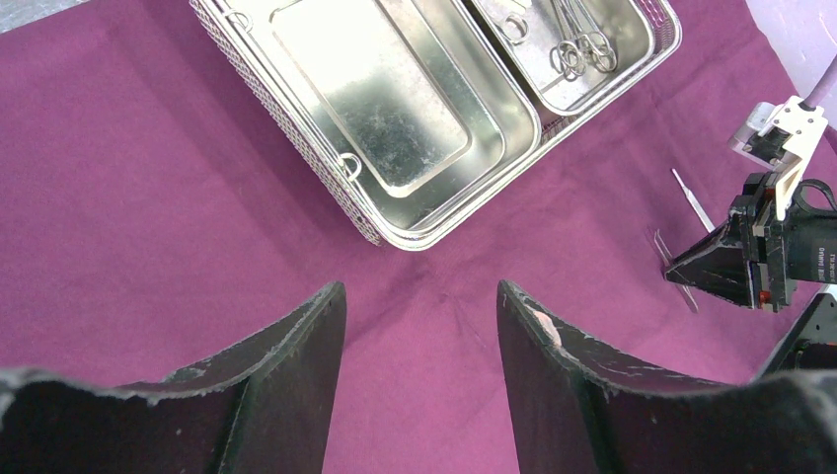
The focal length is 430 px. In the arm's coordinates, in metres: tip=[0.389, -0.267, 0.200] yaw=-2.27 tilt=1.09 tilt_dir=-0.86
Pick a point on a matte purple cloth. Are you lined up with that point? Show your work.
Matte purple cloth: pixel (179, 232)
Going straight down, the gripper lands at: (349, 305)
Gap right in the image ≈ -0.118 m
Gap up in the image ≈ 0.050 m
Image right, in the arm's axes = (cos(yaw), sin(yaw)) = (cos(-2.27), sin(-2.27)) = (-0.644, -0.765)
Image up, in the arm's axes = (-sin(yaw), cos(yaw)) = (0.765, -0.644)
Move = gap right × image right + gap up × image up = -0.118 × (-0.644, -0.765) + 0.050 × (0.765, -0.644) = (0.114, 0.058) m
New position = tip + move = (0.389, -0.267) + (0.114, 0.058) = (0.503, -0.209) m
Length of the move = √(0.114² + 0.058²) = 0.128 m
Lined up (within 0.02 m)? 0.128 ≥ 0.02, so no
